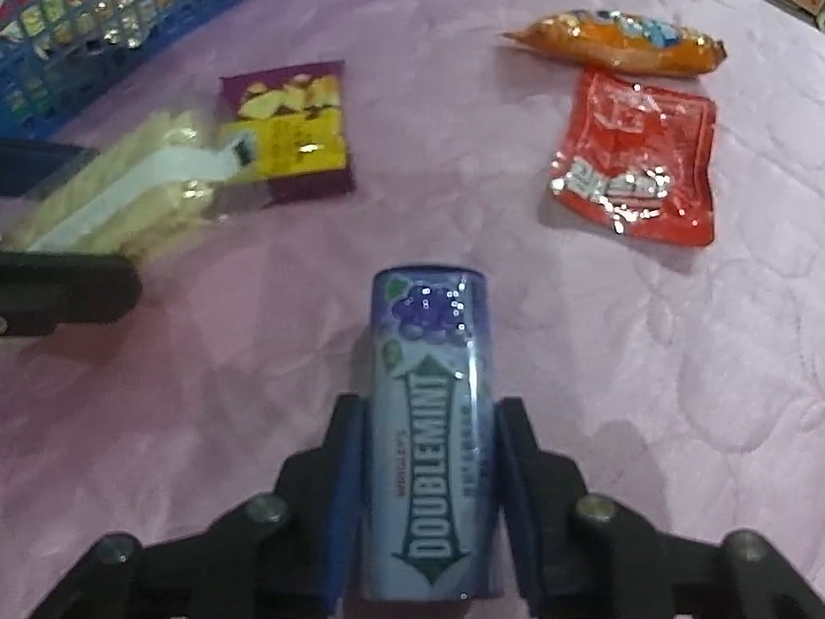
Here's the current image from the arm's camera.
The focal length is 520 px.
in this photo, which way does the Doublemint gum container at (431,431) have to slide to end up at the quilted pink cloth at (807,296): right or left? Right.
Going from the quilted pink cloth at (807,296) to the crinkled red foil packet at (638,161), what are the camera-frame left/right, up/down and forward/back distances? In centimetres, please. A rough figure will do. Left 6 centimeters, up 5 centimeters, forward 2 centimeters.
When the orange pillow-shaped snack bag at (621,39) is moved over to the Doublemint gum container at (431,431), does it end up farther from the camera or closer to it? Closer.
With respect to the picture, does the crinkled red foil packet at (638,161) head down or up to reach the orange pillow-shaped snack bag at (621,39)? Up.
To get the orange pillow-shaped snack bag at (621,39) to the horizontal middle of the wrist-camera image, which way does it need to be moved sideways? Left.
